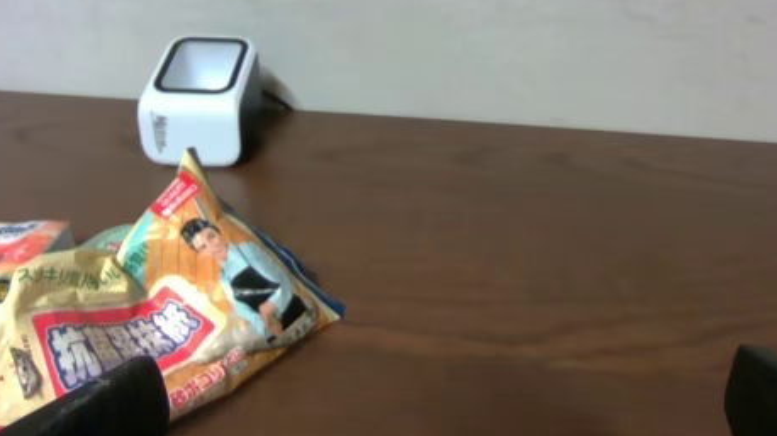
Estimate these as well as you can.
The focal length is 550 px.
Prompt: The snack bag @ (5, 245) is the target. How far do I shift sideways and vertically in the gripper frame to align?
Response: left: 270 millimetres, down: 94 millimetres

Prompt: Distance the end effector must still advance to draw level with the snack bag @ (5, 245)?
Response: about 224 millimetres

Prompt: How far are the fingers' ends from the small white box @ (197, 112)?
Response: about 434 millimetres

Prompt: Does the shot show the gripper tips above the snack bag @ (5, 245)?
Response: no

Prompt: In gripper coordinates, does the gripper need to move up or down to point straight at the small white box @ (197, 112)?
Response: down

